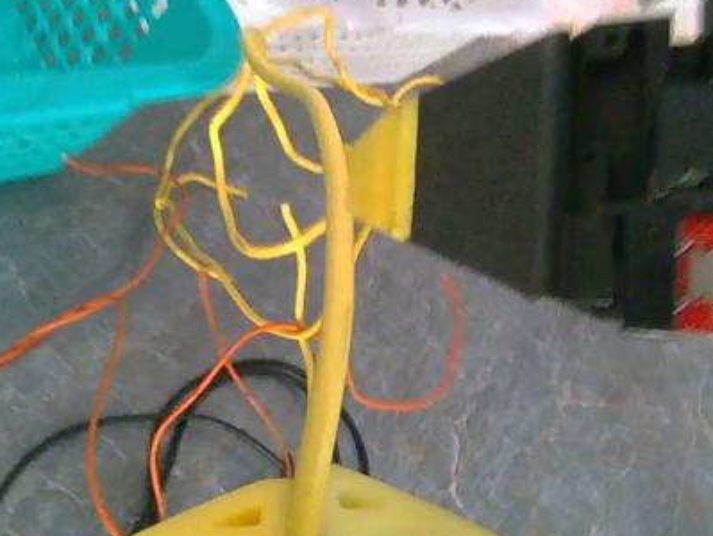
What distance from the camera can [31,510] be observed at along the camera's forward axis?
0.786ft

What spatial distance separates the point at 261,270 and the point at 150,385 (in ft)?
0.29

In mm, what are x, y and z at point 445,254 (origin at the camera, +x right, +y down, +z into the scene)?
(20, -3, 162)

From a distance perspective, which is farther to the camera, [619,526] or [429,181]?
[619,526]

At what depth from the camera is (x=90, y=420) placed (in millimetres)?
266

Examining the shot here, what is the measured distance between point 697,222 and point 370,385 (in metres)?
0.25

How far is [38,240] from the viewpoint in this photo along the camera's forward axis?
0.29m

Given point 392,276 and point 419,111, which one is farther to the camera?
point 392,276

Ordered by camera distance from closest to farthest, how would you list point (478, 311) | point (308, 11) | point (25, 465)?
point (25, 465) → point (308, 11) → point (478, 311)

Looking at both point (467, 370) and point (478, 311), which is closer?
point (467, 370)

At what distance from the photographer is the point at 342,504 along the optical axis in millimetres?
81

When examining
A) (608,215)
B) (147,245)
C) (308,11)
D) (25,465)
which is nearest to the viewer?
(608,215)

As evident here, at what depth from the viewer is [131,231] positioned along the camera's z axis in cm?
31.7

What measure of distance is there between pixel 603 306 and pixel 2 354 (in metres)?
0.21

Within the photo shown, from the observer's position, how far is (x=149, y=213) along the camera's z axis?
0.33 m

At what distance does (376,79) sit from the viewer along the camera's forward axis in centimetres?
47.3

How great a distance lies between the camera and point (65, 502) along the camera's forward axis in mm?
247

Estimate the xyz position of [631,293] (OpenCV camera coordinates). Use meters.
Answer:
(0.048, 0.004, 0.127)

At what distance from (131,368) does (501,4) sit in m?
0.33

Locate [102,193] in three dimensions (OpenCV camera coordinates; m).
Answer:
(-0.118, -0.034, 0.317)

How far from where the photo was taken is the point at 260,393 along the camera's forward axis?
317mm

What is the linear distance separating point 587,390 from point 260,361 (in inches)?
9.42

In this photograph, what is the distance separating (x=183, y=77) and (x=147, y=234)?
10.9 centimetres
